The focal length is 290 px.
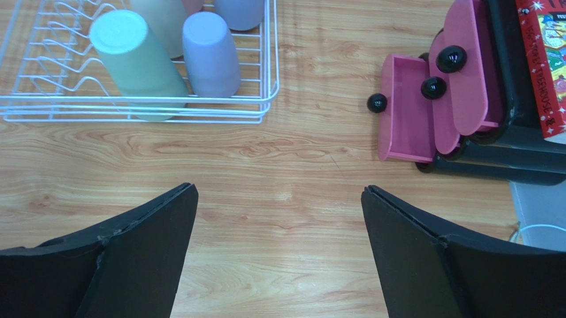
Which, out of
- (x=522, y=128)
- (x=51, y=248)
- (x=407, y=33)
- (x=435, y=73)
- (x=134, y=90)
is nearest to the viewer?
(x=51, y=248)

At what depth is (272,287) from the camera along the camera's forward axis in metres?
0.38

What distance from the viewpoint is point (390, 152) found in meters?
0.40

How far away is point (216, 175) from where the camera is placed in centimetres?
41.9

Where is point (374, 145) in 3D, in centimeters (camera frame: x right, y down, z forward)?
(15.0, -2.0, 45.0)

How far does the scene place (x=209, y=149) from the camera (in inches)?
16.96

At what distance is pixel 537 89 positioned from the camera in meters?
0.27

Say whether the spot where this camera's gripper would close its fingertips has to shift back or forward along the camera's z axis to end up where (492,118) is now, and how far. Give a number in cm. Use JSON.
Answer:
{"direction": "forward", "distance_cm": 13.4}

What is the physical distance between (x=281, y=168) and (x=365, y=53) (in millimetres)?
263

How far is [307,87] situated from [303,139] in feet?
0.31

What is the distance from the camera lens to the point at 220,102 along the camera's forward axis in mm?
347

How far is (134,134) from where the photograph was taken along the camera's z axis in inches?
16.97

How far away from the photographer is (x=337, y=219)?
0.41 m

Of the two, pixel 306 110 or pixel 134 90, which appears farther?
pixel 306 110

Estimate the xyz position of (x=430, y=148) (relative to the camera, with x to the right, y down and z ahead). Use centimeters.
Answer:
(23.1, -1.5, 43.4)

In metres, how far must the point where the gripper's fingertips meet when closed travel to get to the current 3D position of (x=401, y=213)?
0.07

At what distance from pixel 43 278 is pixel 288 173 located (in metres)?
0.38

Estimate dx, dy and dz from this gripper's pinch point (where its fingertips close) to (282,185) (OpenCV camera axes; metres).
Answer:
(0.006, 0.024, 0.271)

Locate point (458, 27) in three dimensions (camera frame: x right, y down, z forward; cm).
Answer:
(21.2, -15.5, 33.4)

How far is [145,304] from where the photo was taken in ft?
0.31

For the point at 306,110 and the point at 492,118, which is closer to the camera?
the point at 492,118

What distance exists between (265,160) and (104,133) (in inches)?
9.77

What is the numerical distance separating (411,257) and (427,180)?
1.281ft

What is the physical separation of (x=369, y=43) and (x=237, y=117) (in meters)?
0.28

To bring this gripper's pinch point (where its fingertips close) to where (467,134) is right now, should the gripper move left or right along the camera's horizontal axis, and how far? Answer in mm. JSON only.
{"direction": "right", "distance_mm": 201}

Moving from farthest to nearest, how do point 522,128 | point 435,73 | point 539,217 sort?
point 539,217 > point 435,73 > point 522,128

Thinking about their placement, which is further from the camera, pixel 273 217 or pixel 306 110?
pixel 306 110
